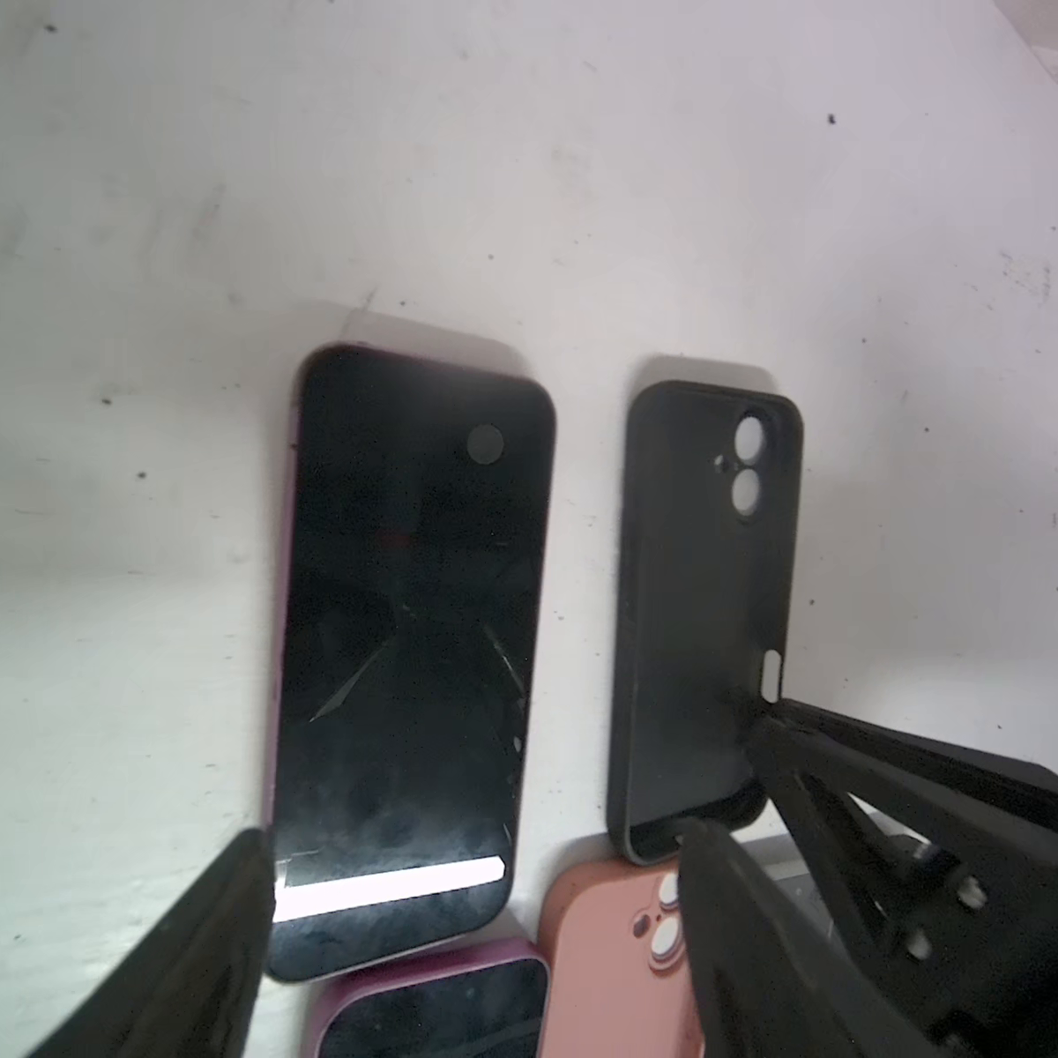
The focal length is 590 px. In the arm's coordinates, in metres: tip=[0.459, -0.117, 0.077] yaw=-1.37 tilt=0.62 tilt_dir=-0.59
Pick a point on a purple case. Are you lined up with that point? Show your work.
Purple case: at (356, 986)
Where the gripper would land if it went straight down: (362, 728)
Gap right in the picture ≈ -0.002 m
Gap up in the picture ≈ -0.063 m
Picture right, in the arm's axes = (cos(yaw), sin(yaw)) = (cos(-1.37), sin(-1.37)) = (0.199, -0.980)
Picture up, in the arm's axes = (-sin(yaw), cos(yaw)) = (0.980, 0.199)
Move = gap right × picture right + gap up × picture up = -0.002 × (0.199, -0.980) + (-0.063) × (0.980, 0.199) = (-0.062, -0.011) m
New position = tip + move = (0.459, -0.117) + (-0.062, -0.011) = (0.397, -0.128) m
Length of the move = √((-0.062)² + (-0.011)²) = 0.063 m
Lined up (within 0.02 m)? 0.063 ≥ 0.02, so no
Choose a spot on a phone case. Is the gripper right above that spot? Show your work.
Phone case: at (703, 553)
Where the gripper would land if it went straight down: (362, 728)
Gap right in the picture ≈ 0.121 m
Gap up in the picture ≈ 0.036 m
Picture right, in the arm's axes = (cos(yaw), sin(yaw)) = (cos(-1.37), sin(-1.37)) = (0.199, -0.980)
Picture up, in the arm's axes = (-sin(yaw), cos(yaw)) = (0.980, 0.199)
Move = gap right × picture right + gap up × picture up = 0.121 × (0.199, -0.980) + 0.036 × (0.980, 0.199) = (0.059, -0.111) m
New position = tip + move = (0.459, -0.117) + (0.059, -0.111) = (0.518, -0.228) m
Length of the move = √(0.059² + (-0.111)²) = 0.126 m
Lined up (within 0.02 m)? 0.126 ≥ 0.02, so no
